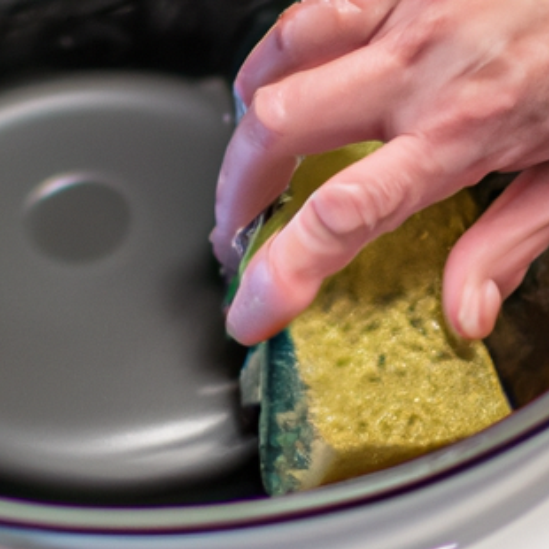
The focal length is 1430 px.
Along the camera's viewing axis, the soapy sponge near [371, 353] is 420 mm out.
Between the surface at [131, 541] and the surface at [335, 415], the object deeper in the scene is the surface at [335, 415].
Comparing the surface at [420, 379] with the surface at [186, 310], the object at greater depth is the surface at [186, 310].
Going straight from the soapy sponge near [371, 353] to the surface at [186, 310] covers 106 mm.
